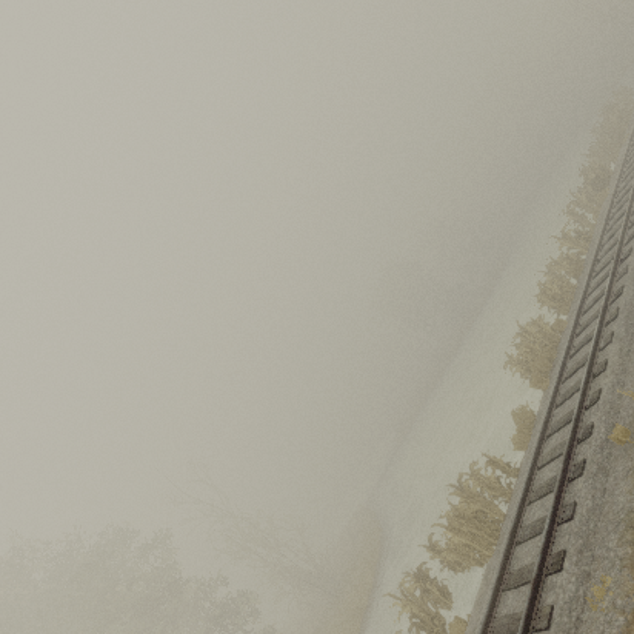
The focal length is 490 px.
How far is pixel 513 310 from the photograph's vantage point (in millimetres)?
34102

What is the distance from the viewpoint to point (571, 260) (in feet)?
63.5

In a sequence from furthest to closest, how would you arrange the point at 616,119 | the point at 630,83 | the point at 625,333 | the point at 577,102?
the point at 577,102, the point at 630,83, the point at 616,119, the point at 625,333

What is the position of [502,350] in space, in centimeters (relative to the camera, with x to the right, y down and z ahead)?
(1163, 209, 2929)

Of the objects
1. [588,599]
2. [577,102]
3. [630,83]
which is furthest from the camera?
[577,102]

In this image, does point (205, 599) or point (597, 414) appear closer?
point (597, 414)

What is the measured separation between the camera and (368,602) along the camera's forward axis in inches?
912

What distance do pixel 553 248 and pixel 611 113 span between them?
8734 millimetres

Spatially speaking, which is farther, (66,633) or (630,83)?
(630,83)

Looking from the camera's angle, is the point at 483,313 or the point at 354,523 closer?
the point at 354,523

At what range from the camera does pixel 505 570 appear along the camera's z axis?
9.33 metres

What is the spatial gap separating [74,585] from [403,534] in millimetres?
16658

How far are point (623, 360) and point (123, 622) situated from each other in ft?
76.4

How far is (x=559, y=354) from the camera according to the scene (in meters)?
15.2

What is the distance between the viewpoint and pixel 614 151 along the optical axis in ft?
91.3

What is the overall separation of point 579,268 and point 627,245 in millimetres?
4717

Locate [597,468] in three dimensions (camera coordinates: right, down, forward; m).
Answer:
(5.29, 2.85, 8.46)
